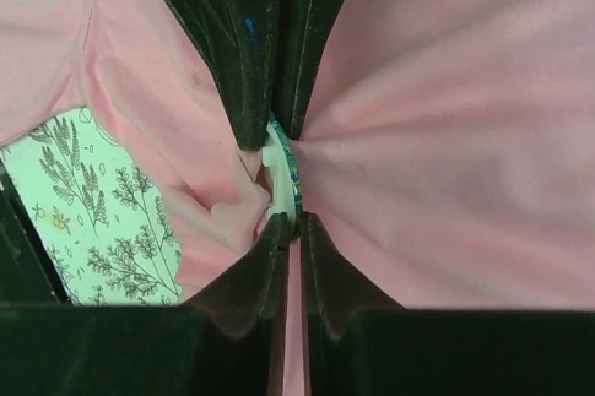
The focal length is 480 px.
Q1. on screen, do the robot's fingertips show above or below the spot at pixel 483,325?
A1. above

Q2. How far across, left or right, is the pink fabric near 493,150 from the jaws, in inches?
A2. 3.1 right

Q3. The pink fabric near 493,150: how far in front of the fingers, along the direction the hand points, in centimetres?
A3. 4.5

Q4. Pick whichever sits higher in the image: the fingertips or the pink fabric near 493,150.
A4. the pink fabric near 493,150

